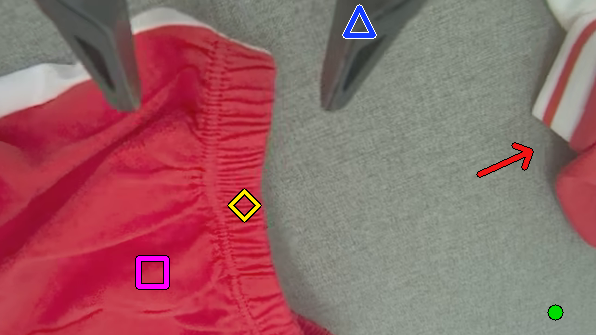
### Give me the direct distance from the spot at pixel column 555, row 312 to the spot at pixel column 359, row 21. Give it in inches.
10.3 inches

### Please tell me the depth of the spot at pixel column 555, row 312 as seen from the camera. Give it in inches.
10.9 inches

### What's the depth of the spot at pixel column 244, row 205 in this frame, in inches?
5.7 inches

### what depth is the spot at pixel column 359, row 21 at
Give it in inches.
3.2 inches

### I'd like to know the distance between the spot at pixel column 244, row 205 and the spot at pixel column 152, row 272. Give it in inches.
1.8 inches

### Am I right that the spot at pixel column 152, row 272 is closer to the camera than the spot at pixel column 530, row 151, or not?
Yes

